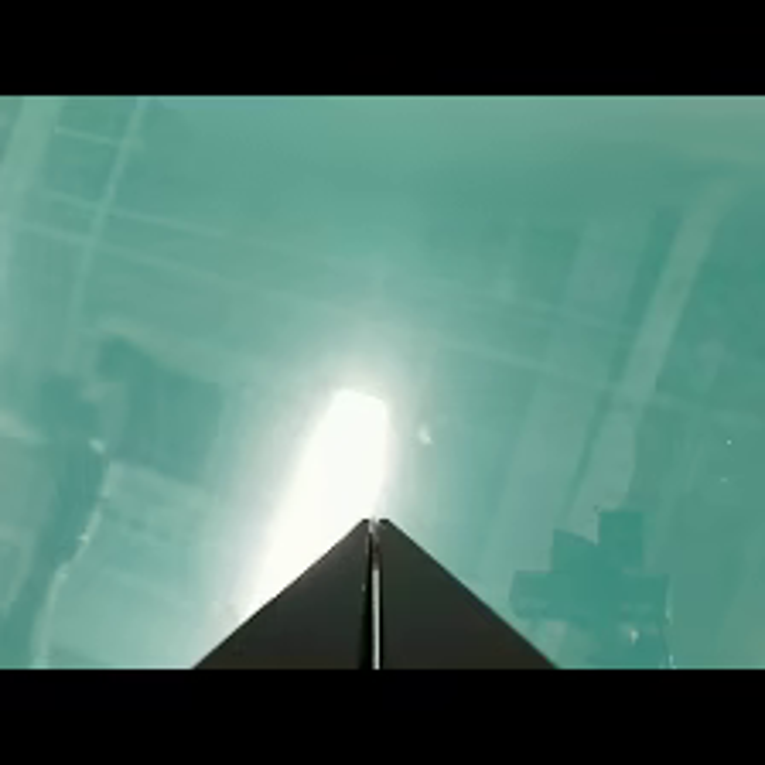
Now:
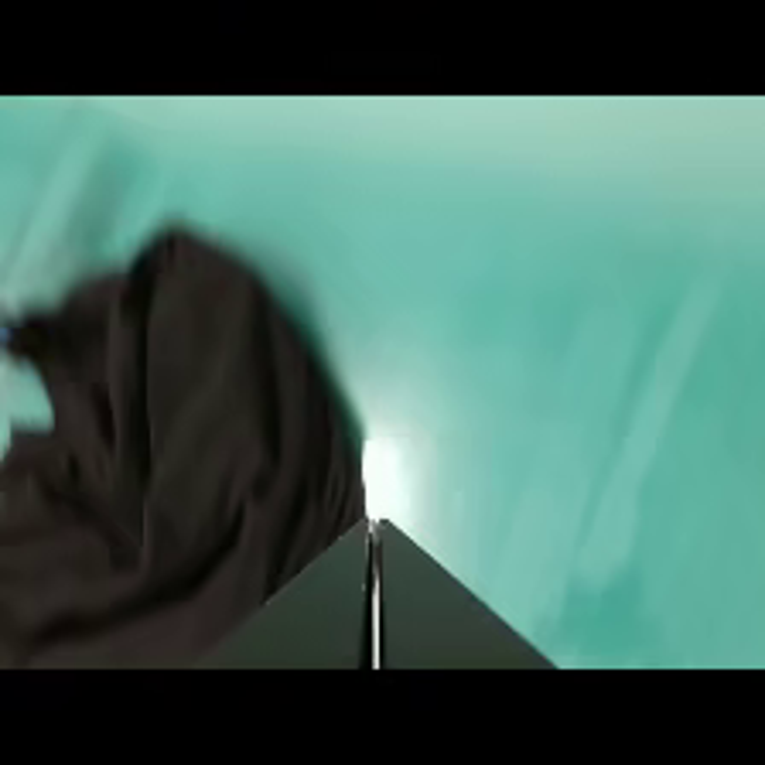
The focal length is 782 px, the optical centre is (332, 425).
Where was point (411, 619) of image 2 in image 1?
on the gripper
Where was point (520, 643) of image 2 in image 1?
on the gripper
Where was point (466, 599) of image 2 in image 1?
on the gripper
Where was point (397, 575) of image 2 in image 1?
on the gripper
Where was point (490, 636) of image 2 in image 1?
on the gripper
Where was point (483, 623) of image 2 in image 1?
on the gripper
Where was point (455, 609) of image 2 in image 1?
on the gripper
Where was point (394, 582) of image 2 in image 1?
on the gripper
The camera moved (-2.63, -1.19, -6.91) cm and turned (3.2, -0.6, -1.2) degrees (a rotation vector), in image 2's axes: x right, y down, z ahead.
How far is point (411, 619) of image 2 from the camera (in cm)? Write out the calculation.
In image 1: it moves with the camera, so can't triangulate
Depth ~ 11.7 cm
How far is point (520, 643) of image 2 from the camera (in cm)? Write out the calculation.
In image 1: it moves with the camera, so can't triangulate
Depth ~ 10.9 cm
